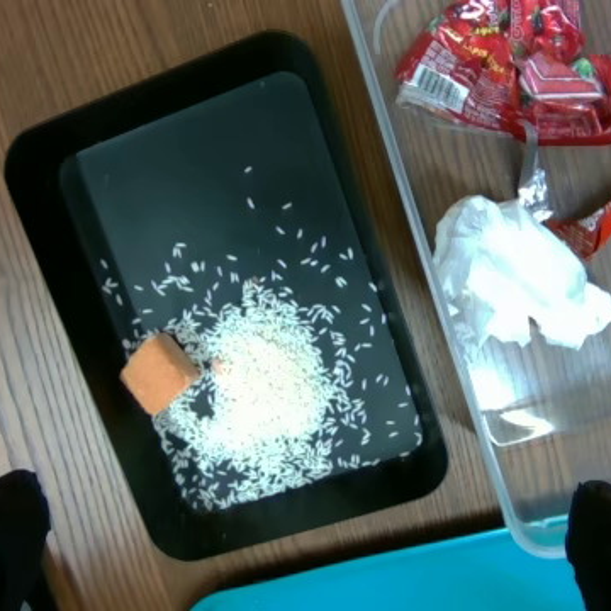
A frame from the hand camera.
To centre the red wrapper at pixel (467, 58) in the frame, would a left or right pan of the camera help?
Right.

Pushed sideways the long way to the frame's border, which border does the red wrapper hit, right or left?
Left.

